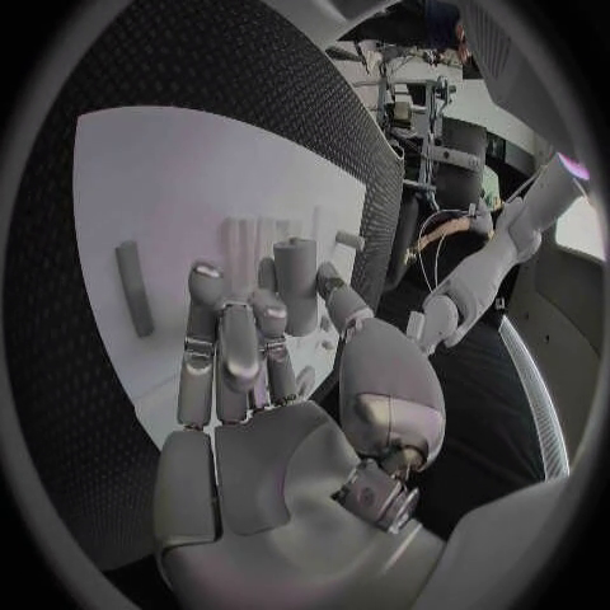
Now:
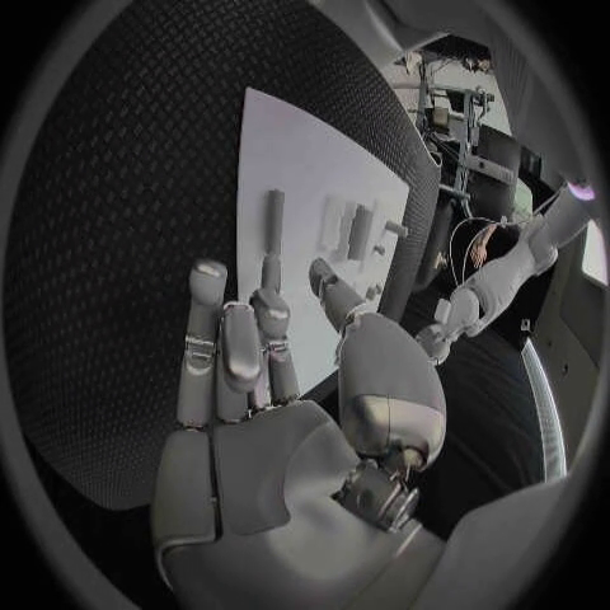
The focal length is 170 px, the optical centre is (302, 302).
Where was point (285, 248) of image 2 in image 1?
[175, 313]
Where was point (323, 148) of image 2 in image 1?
[215, 152]
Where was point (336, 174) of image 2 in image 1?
[243, 186]
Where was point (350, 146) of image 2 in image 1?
[266, 141]
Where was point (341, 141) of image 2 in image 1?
[249, 136]
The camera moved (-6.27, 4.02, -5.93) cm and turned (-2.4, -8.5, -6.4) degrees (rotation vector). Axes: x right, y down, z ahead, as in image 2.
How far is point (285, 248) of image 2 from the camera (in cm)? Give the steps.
Same point in image 1: (175, 313)
Lens distortion: too large to triangulate
Estimated depth: about 18.4 cm
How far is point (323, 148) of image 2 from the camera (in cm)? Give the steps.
Same point in image 1: (215, 152)
Lens distortion: too large to triangulate
Estimated depth: about 16.1 cm
